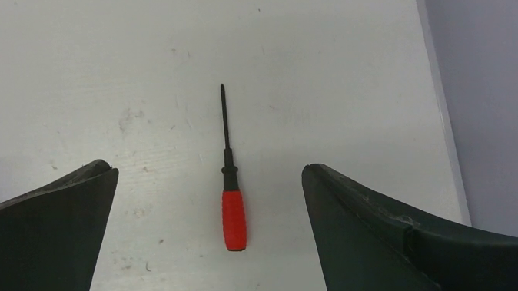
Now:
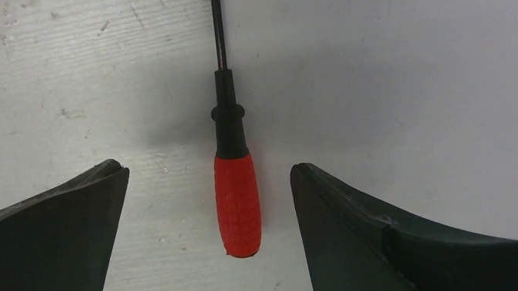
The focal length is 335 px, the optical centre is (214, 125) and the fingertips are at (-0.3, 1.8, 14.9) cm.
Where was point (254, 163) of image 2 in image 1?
[242, 200]
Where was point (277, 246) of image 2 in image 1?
[256, 254]
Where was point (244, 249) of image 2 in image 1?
[236, 244]
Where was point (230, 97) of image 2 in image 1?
[231, 161]
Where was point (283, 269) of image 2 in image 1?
[260, 272]
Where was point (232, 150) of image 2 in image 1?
[232, 186]
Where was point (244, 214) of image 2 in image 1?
[238, 222]
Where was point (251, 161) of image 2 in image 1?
[242, 198]
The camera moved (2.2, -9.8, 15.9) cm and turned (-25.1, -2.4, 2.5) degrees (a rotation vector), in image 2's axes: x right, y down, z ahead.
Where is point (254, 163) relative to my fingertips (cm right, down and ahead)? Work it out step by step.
Same point in image 1: (242, 200)
Lens distortion: small
Corrected for the turn = (242, 200) rotated by (25.1, 2.4, -2.5) degrees = (256, 49)
Disparity in y = 49 - 163 = -114 px
Pixels from centre = 49 - 125 = -76 px
Depth = (focal length * move down - pixels from centre * move ahead) / disparity = (335 * (-9.8) - (-76) * 15.9) / (-114) = (-3283 - (-1208.4)) / (-114) = -2074.6 / (-114) = 18.2 cm
Right of the camera = (x - centre x) * depth / focal length = (254 - 214) * 18.2 / 335 = 2.2 cm
Down from the camera = (y - centre y) * depth / focal length = (163 - 125) * 18.2 / 335 = 2.1 cm
From the fingertips = (right, down, depth) - fingertips = (2.2, 2.1, 18.2) - (-0.3, 1.8, 14.9) = (2.5, 0.3, 3.3) cm
If I closed now, would that point be between the fingertips? no
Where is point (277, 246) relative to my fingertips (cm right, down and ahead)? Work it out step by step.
Same point in image 1: (256, 254)
Lens distortion: small
Corrected for the turn = (256, 254) rotated by (25.1, 2.4, -2.5) degrees = (270, 100)
Disparity in y = 100 - 246 = -146 px
Pixels from centre = 100 - 125 = -25 px
Depth = (focal length * move down - pixels from centre * move ahead) / disparity = (335 * (-9.8) - (-25) * 15.9) / (-146) = (-3283 - (-397.5)) / (-146) = -2885.5 / (-146) = 19.8 cm
Right of the camera = (x - centre x) * depth / focal length = (277 - 214) * 19.8 / 335 = 3.7 cm
Down from the camera = (y - centre y) * depth / focal length = (246 - 125) * 19.8 / 335 = 7.2 cm
From the fingertips = (right, down, depth) - fingertips = (3.7, 7.2, 19.8) - (-0.3, 1.8, 14.9) = (4.0, 5.4, 4.9) cm
If I closed now, would that point be between the fingertips? no
